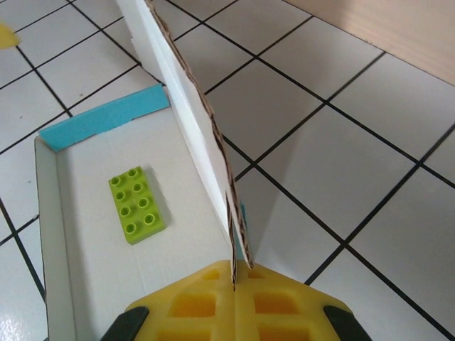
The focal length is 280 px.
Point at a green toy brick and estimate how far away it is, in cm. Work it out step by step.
Location: (141, 220)
Edge pixels: (118, 212), (153, 198)
Apparent span = √((153 - 118)² + (212 - 198)²) = 38 px
Physical span ≈ 3.1 cm
Distance from the camera = focal length · physical span / apparent span = 280 · 3.1 / 38 = 22.8 cm
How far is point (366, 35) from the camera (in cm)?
30.7
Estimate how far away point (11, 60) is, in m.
0.372
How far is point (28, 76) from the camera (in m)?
0.352
